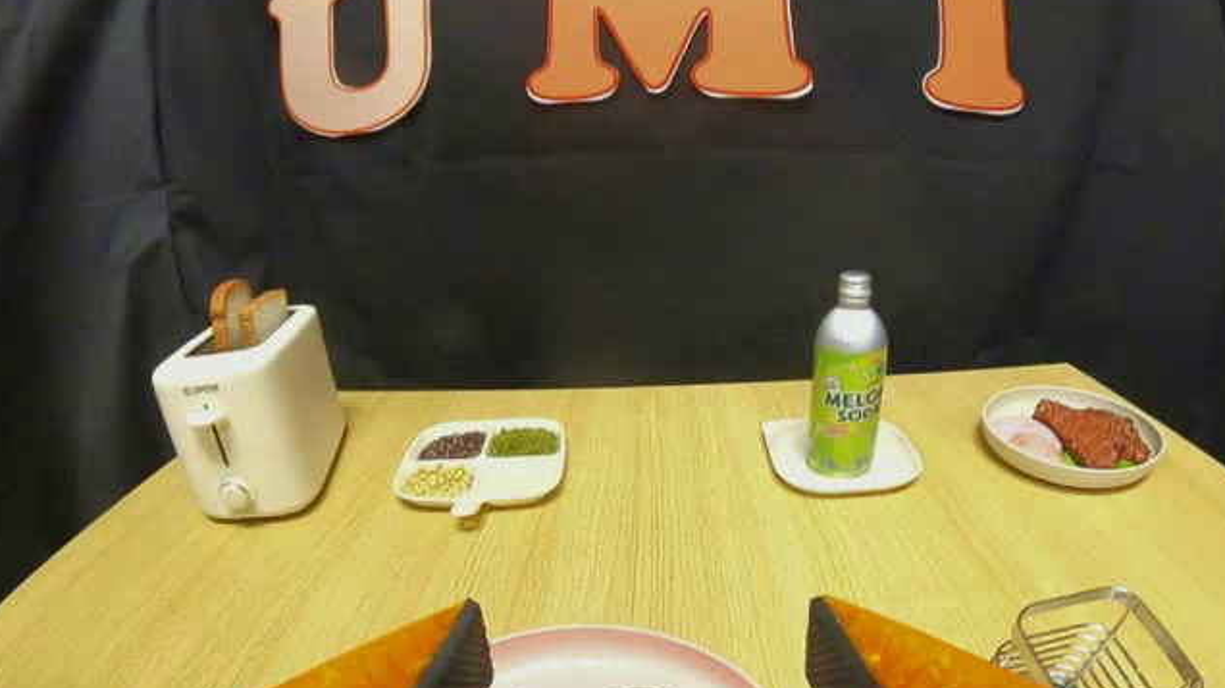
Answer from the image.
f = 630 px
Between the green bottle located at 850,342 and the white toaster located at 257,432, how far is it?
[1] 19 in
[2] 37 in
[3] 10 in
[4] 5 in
1
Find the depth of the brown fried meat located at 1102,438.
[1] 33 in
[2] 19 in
2
